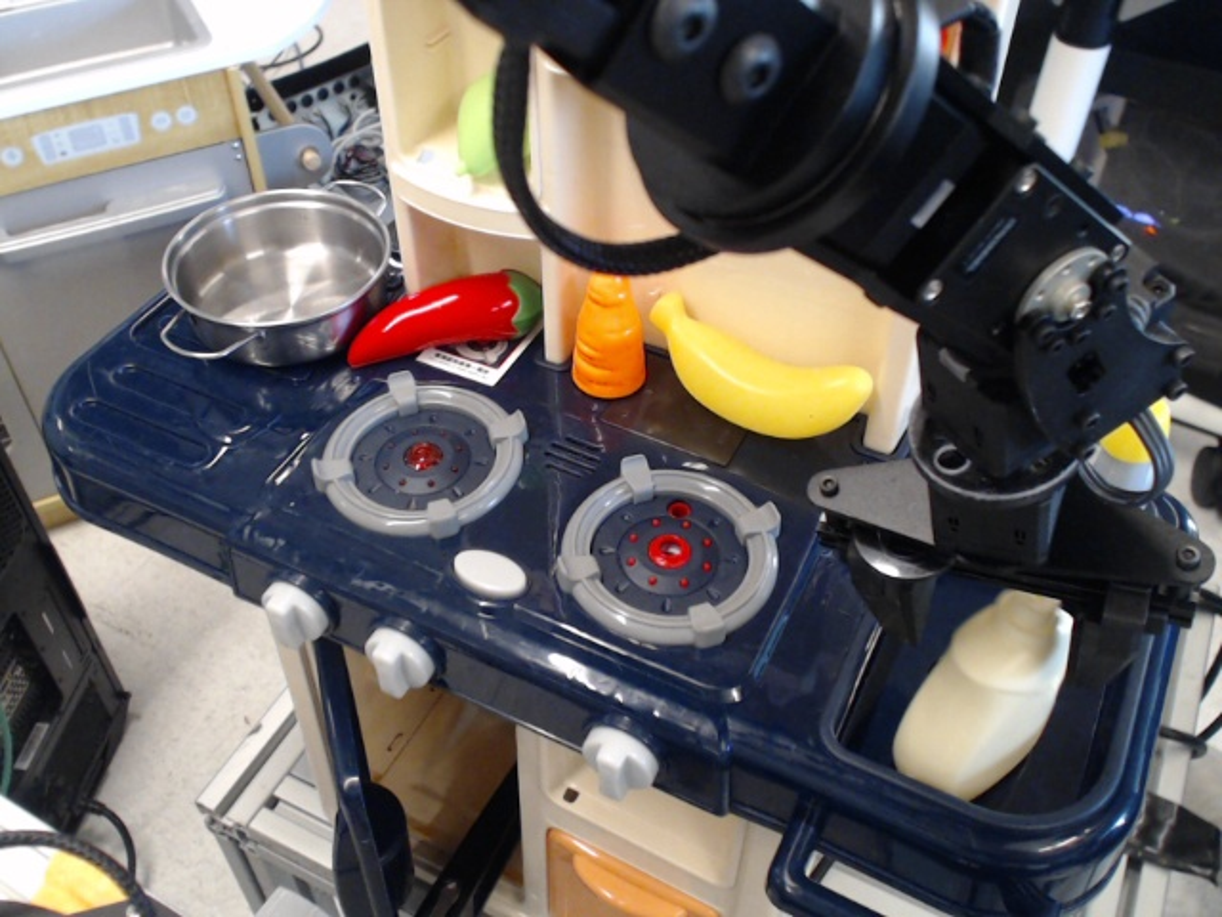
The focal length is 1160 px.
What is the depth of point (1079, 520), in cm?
29.9
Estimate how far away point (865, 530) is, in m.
0.327
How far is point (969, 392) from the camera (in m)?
0.244
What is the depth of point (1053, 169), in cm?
18.8
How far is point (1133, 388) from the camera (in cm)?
24.0
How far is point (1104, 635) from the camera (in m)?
0.306
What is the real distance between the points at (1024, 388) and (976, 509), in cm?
6.7
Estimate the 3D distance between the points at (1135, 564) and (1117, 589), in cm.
1.4
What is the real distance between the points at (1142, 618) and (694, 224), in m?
0.192
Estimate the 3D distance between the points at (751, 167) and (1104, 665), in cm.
22.6
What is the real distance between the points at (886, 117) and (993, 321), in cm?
6.8
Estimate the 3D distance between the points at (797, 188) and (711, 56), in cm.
2.4
